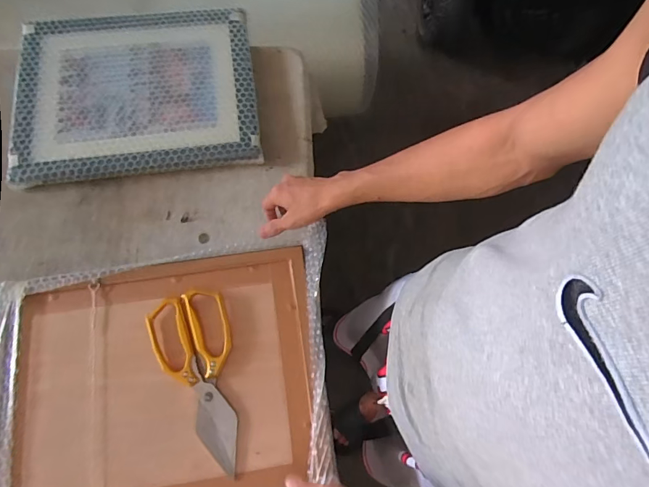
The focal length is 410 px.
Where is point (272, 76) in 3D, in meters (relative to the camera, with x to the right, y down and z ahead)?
(-0.087, -0.282, 0.685)

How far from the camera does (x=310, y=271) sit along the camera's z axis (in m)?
0.547

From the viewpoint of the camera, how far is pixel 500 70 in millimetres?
1579

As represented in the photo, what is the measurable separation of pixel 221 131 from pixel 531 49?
140.3 cm

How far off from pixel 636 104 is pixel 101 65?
0.728 metres

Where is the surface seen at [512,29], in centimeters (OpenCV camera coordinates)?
(68.3, -77.6, 147.0)

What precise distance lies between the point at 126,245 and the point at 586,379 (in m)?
0.582

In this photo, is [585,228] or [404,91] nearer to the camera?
[585,228]

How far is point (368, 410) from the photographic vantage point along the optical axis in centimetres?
116.2

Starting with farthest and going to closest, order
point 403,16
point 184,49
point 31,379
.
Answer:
point 403,16 → point 184,49 → point 31,379

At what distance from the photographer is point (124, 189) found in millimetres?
620

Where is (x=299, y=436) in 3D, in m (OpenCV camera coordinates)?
(-0.032, 0.243, 0.515)

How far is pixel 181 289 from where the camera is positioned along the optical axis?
0.555 meters

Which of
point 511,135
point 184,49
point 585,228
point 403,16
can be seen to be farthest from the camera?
point 403,16

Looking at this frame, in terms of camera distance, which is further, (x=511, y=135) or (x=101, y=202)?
(x=101, y=202)

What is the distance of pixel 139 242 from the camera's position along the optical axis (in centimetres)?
60.0

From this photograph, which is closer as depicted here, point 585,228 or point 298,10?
point 585,228

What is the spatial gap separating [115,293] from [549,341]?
20.48 inches

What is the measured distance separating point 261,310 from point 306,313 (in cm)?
6.2

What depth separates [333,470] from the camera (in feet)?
1.612

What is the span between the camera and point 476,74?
1578 mm

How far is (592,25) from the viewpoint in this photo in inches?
57.49

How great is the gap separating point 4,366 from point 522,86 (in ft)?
5.648
